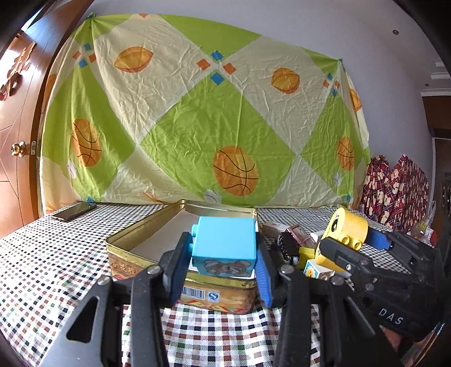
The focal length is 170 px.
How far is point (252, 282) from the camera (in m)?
0.146
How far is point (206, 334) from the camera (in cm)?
12.4
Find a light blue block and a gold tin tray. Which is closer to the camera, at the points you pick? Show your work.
Light blue block: pixel (224, 242), depth ≈ 10.0 cm
Gold tin tray: pixel (137, 247), depth ≈ 25.1 cm
Depths: 10.0 < 25.1
Closer: light blue block
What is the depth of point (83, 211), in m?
0.376
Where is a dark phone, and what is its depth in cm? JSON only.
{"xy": [75, 211], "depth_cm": 36.7}
